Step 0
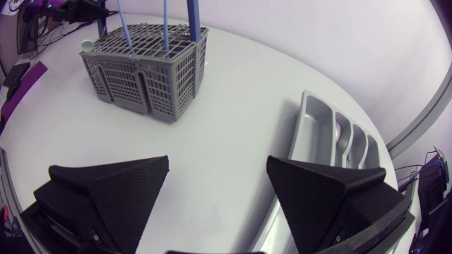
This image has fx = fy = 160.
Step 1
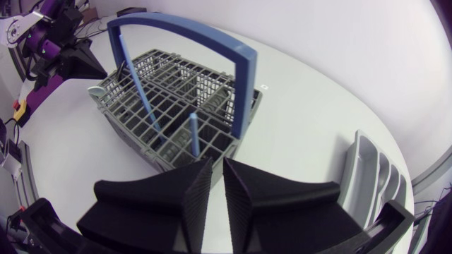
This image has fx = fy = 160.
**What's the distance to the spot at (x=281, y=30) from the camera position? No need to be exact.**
roughly 0.51m

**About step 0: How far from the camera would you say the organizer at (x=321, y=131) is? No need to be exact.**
roughly 0.31m

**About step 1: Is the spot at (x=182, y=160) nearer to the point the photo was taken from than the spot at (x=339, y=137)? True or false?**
true

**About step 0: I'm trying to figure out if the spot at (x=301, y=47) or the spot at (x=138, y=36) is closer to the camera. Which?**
the spot at (x=138, y=36)

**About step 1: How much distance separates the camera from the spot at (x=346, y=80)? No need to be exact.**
roughly 0.46m

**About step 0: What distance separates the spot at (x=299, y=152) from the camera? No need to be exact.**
roughly 0.29m

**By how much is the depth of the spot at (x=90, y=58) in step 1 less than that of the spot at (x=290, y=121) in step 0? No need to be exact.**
0.15m

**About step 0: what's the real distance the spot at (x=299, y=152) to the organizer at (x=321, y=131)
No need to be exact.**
roughly 0.09m

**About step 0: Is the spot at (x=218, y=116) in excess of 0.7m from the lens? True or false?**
false

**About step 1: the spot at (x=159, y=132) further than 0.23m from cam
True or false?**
false

